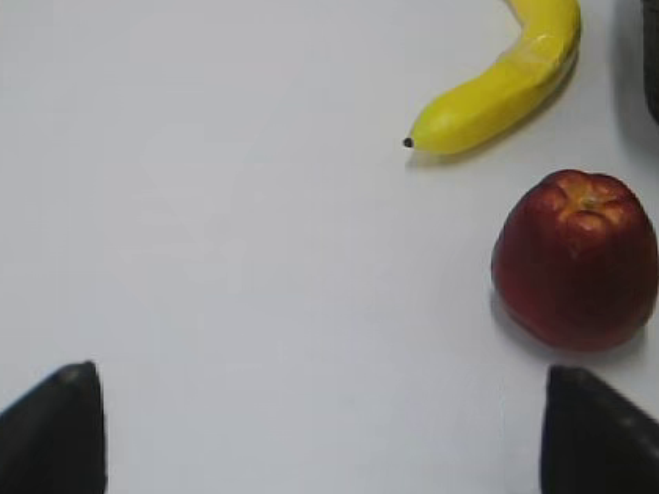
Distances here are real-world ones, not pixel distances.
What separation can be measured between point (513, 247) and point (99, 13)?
0.342 m

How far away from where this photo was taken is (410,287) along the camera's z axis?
15.76 inches

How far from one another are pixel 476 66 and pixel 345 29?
0.093m

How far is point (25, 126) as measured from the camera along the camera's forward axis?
0.464 m

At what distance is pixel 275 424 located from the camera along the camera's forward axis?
35.6 centimetres

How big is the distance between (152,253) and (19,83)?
0.548 feet

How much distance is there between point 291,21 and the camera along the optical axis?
0.526 metres

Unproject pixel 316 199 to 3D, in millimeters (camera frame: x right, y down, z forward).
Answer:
(-8, -27, 434)

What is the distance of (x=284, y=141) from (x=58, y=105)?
0.145 meters

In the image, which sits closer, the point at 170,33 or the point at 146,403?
the point at 146,403

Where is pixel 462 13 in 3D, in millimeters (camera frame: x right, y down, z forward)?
(91, -162, 529)

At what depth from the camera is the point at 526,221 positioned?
34.3 centimetres

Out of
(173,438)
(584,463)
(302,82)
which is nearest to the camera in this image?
(584,463)

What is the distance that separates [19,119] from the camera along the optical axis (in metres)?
0.467

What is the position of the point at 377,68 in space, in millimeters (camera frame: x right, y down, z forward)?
(31, -117, 498)

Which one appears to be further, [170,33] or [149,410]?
[170,33]

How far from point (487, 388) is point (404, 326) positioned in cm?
4.9

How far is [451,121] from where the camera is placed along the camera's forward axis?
42.6 centimetres

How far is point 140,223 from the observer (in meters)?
0.422

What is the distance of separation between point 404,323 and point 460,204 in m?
0.085

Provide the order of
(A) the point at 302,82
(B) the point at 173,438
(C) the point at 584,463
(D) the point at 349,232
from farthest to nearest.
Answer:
(A) the point at 302,82 → (D) the point at 349,232 → (B) the point at 173,438 → (C) the point at 584,463

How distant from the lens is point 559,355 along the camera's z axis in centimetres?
37.9

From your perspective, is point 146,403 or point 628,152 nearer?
point 146,403
